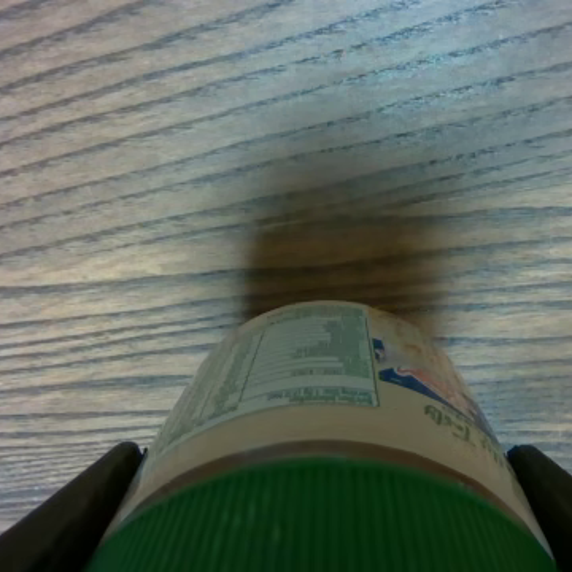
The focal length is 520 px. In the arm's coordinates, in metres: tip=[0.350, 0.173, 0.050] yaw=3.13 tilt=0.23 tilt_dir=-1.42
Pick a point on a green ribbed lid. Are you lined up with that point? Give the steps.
Green ribbed lid: at (313, 525)
Spot straight below the gripper: (349, 363)
Offset right in the image ≈ -0.001 m
Offset up in the image ≈ 0.016 m, after correcting for the viewing angle (in raw pixels, the point is below the landing spot)
Image right, in the arm's axes = (cos(yaw), sin(yaw)) = (cos(3.13), sin(3.13)) = (-1.000, 0.012)
Image up, in the arm's axes = (-sin(yaw), cos(yaw)) = (-0.012, -1.000)
Move = offset right · image right + offset up · image up = -0.001 · (-1.000, 0.012) + 0.016 · (-0.012, -1.000) = (0.001, -0.016) m
Goal = tip + move = (0.350, 0.173) + (0.001, -0.016) = (0.351, 0.157) m
Distance to move = √(0.001² + (-0.016)²) = 0.016 m
Lined up (within 0.02 m)? 0.016 < 0.02, so yes
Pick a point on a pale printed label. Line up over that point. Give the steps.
Pale printed label: at (307, 374)
Spot straight below the gripper: (349, 363)
Offset right in the image ≈ -0.005 m
Offset up in the image ≈ 0.023 m, after correcting for the viewing angle (in raw pixels, the point is below the landing spot)
Image right, in the arm's axes = (cos(yaw), sin(yaw)) = (cos(3.13), sin(3.13)) = (-1.000, 0.012)
Image up, in the arm's axes = (-sin(yaw), cos(yaw)) = (-0.012, -1.000)
Move = offset right · image right + offset up · image up = -0.005 · (-1.000, 0.012) + 0.023 · (-0.012, -1.000) = (0.005, -0.023) m
Goal = tip + move = (0.350, 0.173) + (0.005, -0.023) = (0.355, 0.150) m
Distance to move = √(0.005² + (-0.023)²) = 0.024 m
Already lined up (within 0.02 m)? 0.024 ≥ 0.02, so no
